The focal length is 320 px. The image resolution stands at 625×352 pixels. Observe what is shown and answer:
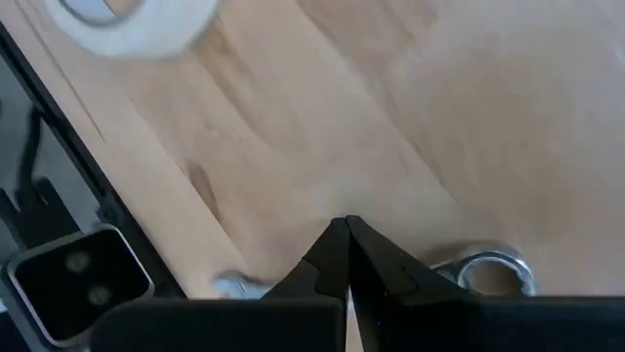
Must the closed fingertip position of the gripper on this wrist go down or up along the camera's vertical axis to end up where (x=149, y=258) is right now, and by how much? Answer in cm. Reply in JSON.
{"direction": "down", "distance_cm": 2.1}

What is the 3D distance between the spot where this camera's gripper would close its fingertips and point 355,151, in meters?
0.029

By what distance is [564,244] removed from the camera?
7.9 cm

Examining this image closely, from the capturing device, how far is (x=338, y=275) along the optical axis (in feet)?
0.217

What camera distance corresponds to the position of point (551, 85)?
0.240 feet

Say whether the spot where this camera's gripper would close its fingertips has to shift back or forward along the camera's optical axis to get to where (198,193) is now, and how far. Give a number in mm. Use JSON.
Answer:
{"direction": "forward", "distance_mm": 24}

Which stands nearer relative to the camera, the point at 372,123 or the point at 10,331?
the point at 372,123

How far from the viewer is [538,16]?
0.233ft

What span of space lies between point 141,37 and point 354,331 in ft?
0.446

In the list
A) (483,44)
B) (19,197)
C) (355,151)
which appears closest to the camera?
(483,44)

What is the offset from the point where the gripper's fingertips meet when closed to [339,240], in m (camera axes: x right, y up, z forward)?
(-0.005, 0.002, -0.024)

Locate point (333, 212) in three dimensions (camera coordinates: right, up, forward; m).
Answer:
(0.005, -0.012, 0.107)

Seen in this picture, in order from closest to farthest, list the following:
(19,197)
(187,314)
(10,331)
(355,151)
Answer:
(187,314), (355,151), (10,331), (19,197)

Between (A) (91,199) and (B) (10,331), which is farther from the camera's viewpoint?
(A) (91,199)

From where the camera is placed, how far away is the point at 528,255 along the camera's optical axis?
0.084 metres

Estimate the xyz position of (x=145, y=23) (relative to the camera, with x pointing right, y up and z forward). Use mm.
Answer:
(-63, 56, 113)

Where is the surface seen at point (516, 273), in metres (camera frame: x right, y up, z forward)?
(0.054, -0.026, 0.085)

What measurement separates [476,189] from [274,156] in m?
0.065

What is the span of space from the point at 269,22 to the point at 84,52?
3.94 inches

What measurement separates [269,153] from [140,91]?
67 mm

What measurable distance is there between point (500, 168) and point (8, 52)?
235 millimetres

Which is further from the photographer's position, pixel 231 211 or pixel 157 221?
pixel 157 221

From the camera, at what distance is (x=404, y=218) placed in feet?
0.315

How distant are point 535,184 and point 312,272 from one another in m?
0.060

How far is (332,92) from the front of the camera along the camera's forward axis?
9.6 cm

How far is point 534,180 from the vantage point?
0.078m

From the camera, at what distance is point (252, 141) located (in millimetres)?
114
